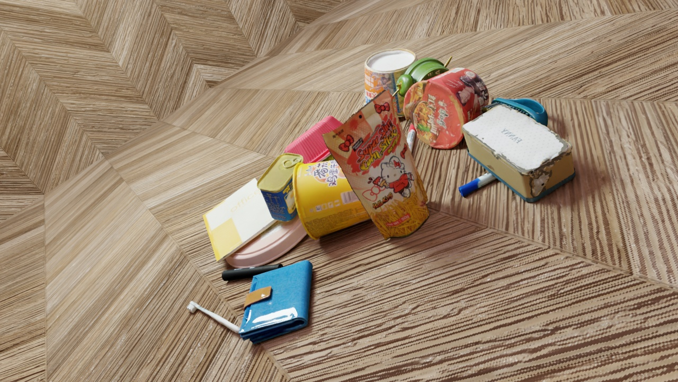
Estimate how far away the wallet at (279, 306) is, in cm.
74.6
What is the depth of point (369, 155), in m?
0.70
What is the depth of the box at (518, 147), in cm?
73.4
